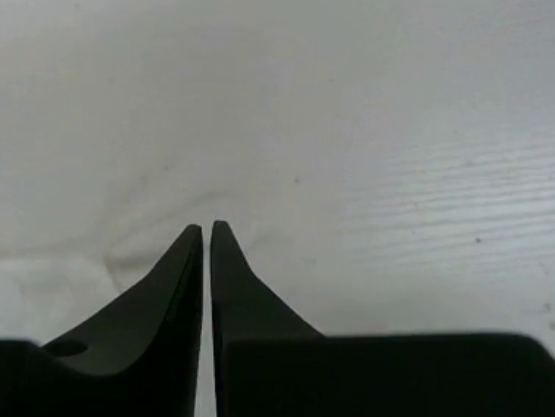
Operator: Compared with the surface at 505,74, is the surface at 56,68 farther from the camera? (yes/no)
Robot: yes
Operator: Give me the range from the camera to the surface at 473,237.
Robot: 0.291 meters
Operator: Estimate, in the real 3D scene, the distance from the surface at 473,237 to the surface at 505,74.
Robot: 0.083 meters
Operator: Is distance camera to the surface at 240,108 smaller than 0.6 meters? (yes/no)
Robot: yes
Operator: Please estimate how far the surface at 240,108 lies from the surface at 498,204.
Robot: 0.142 meters
